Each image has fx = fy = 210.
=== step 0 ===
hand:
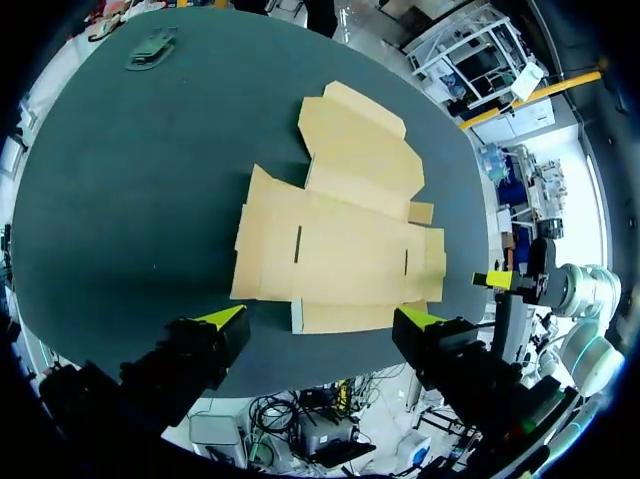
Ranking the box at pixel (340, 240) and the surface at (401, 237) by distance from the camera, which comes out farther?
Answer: the surface at (401, 237)
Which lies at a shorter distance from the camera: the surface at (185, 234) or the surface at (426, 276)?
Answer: the surface at (185, 234)
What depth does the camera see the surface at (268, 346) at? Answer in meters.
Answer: 0.214 m
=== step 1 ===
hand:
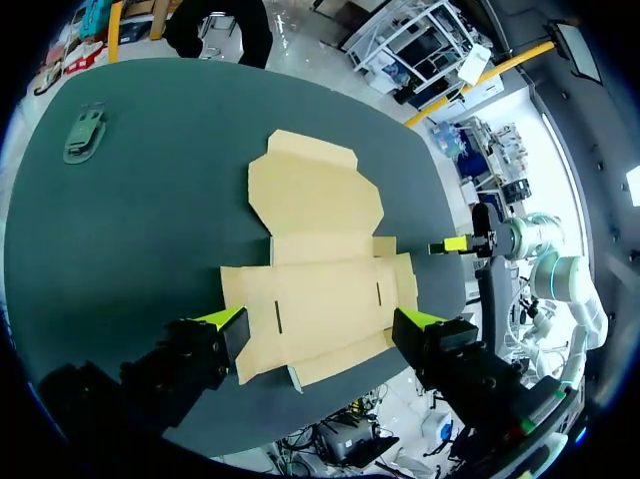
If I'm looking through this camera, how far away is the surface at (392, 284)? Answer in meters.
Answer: 0.385 m
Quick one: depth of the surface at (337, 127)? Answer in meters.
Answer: 0.420 m
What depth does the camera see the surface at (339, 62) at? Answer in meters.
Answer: 2.140 m
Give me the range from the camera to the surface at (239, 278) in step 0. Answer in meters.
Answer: 0.180 m
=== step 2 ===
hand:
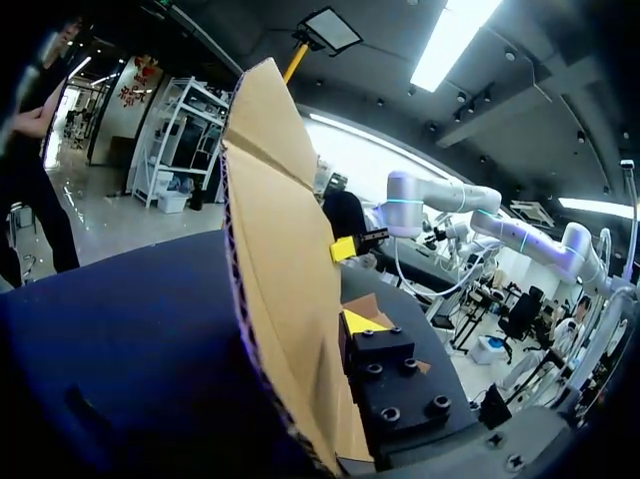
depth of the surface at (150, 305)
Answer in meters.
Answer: 0.206 m
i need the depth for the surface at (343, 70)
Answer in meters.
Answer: 3.255 m
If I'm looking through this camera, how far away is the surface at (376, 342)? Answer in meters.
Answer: 0.083 m
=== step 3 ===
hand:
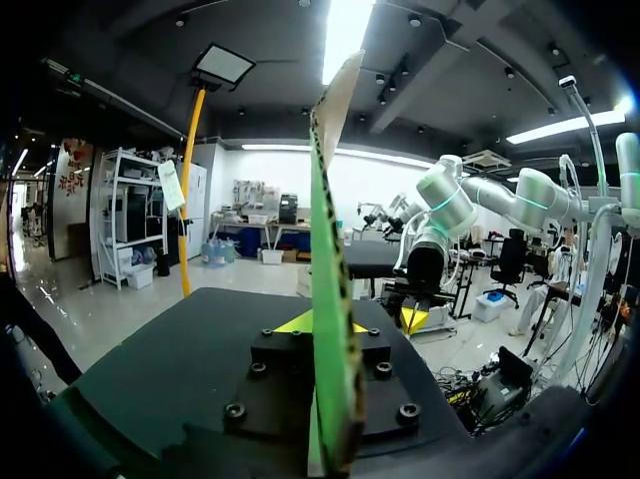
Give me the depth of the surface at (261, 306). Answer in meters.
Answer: 0.625 m
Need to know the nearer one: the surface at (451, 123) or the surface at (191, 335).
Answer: the surface at (191, 335)
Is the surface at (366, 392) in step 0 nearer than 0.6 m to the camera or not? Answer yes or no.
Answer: no
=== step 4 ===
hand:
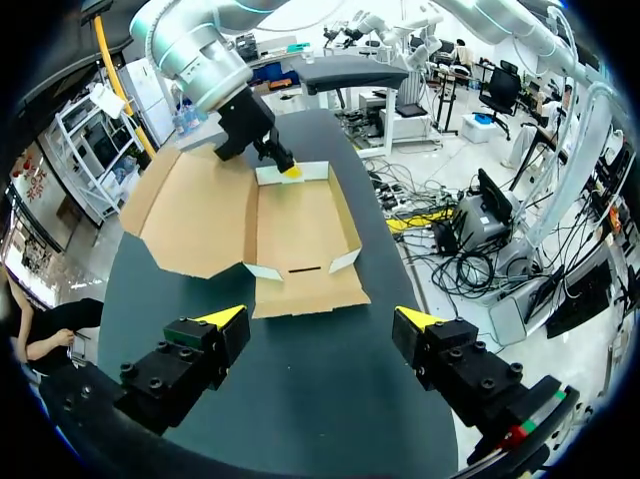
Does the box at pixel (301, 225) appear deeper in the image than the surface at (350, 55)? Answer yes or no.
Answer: no
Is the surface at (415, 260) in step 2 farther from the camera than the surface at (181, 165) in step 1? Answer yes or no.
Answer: yes
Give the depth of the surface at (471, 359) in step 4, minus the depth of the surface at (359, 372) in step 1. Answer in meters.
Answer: -0.243 m
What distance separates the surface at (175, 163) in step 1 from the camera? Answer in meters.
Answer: 0.223 m
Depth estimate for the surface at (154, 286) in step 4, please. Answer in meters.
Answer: 0.305 m
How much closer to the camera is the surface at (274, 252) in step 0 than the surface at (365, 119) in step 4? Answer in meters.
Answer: 1.598 m
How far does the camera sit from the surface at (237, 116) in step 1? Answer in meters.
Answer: 0.292 m
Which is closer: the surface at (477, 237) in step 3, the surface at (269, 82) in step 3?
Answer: the surface at (269, 82) in step 3
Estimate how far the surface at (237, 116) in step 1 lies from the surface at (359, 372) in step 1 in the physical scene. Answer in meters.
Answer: 0.478 m
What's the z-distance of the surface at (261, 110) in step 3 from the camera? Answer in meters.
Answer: 4.171 m
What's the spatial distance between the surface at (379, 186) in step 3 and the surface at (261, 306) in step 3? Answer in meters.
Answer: 4.634 m
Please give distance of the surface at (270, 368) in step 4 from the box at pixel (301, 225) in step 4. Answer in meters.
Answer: 0.220 m
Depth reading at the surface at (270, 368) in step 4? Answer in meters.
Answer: 0.220 m
